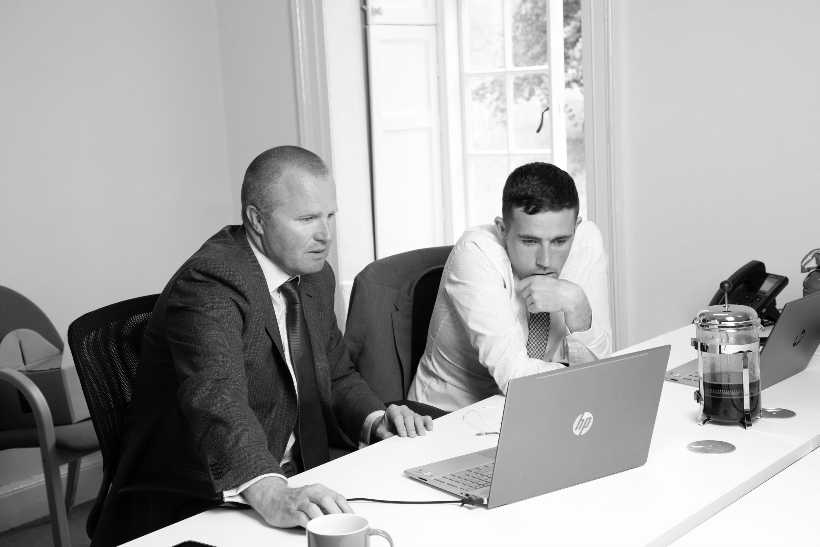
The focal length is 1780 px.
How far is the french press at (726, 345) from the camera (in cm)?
334.0
